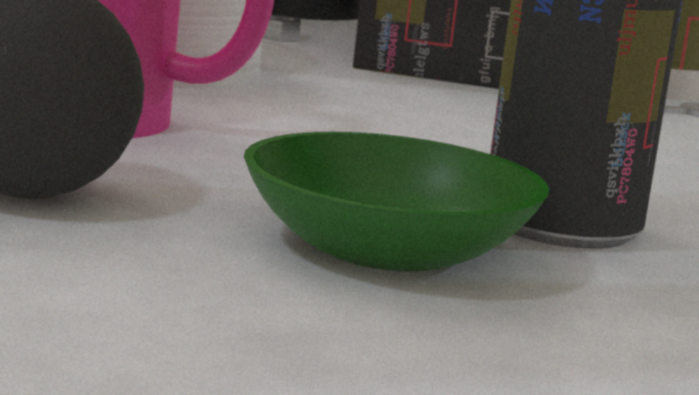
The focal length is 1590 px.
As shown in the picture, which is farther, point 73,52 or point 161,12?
point 161,12

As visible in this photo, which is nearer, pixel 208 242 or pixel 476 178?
pixel 208 242

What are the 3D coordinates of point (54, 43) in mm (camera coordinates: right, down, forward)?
(-84, -44, 455)

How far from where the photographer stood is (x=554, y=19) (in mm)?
484

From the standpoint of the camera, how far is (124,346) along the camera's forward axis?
379 mm

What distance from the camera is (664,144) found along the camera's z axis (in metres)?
0.67

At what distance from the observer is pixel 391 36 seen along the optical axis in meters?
0.75

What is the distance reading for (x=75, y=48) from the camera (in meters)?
0.46

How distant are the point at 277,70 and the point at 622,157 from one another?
26.8cm

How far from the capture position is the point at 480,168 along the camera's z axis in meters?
0.50

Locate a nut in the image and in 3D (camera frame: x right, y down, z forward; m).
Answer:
(283,29), at (-0.033, -0.085, 0.800)

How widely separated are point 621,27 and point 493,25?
10.17 inches

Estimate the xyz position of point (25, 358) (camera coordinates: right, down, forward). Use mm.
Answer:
(-75, 37, 365)

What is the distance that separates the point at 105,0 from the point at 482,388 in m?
0.24

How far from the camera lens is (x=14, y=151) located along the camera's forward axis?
458mm

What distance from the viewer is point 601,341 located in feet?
1.38

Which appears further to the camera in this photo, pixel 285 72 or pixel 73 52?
pixel 285 72

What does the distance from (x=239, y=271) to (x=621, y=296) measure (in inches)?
4.37
